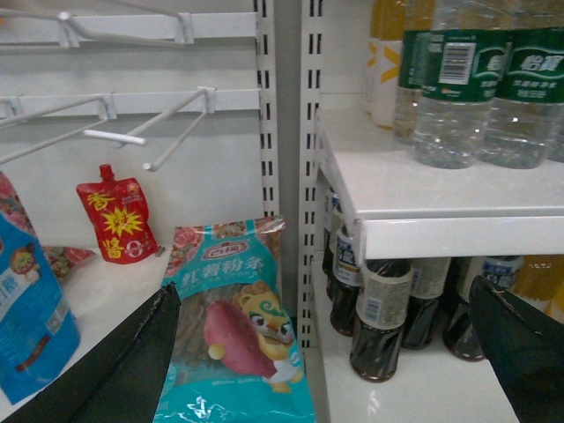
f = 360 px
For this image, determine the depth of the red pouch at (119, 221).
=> 0.585 m.
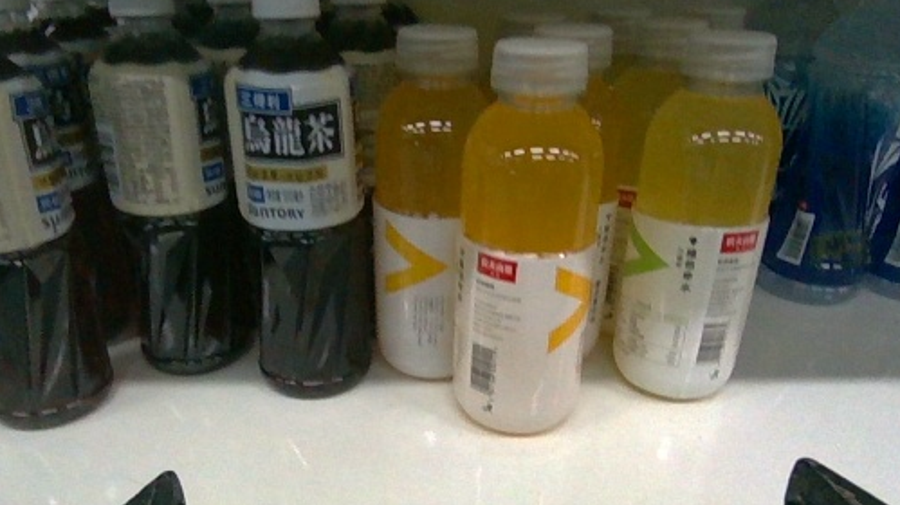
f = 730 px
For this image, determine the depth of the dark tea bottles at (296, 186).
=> 0.336 m.
